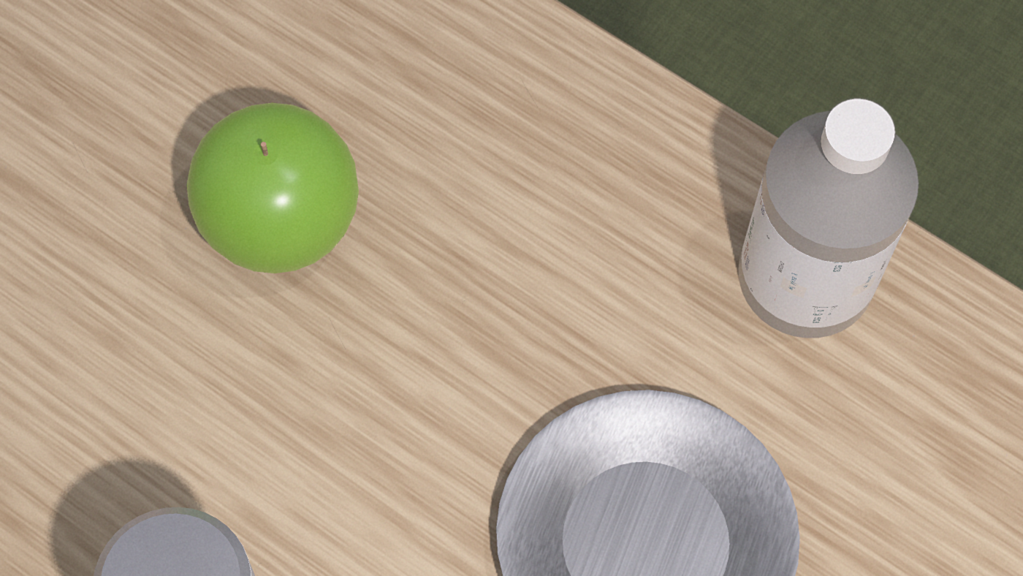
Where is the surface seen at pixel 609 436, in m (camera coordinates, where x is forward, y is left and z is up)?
(1.012, -0.047, -0.071)

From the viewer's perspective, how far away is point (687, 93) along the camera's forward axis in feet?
3.594

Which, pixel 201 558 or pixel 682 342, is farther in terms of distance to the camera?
pixel 682 342

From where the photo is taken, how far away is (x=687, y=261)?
105.9 centimetres

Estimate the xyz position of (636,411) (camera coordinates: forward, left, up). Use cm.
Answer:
(101.2, -6.1, -6.0)

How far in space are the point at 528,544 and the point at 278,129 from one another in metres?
0.231

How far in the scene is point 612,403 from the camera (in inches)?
39.81

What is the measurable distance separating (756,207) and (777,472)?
0.417 feet

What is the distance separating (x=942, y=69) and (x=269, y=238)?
1.304m

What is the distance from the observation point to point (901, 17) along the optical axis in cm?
217.9

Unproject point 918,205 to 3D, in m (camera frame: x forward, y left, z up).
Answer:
(2.098, -0.408, 0.082)

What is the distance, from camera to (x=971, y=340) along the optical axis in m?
1.045

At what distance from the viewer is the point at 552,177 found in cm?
107.6

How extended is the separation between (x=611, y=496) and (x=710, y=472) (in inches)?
1.93

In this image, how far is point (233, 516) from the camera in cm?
100.6

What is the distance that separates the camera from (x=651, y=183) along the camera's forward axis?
107.6cm

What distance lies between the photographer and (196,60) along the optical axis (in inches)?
43.29

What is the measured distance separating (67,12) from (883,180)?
450mm

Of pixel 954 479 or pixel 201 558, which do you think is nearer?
pixel 201 558

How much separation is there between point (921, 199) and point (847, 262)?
117.6cm
